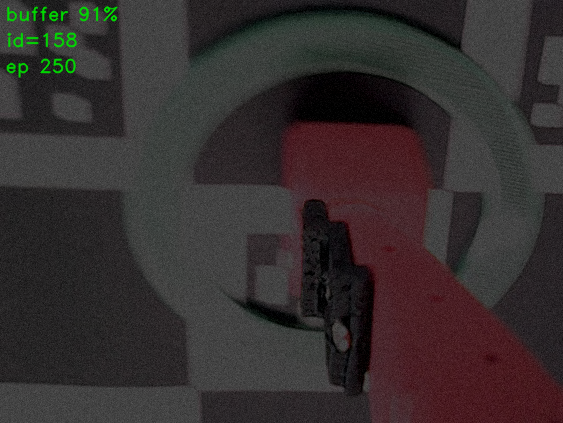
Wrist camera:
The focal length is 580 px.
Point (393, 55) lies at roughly 13.9 centimetres from the camera.
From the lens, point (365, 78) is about 14.3 centimetres away.
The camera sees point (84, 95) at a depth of 14.0 centimetres.
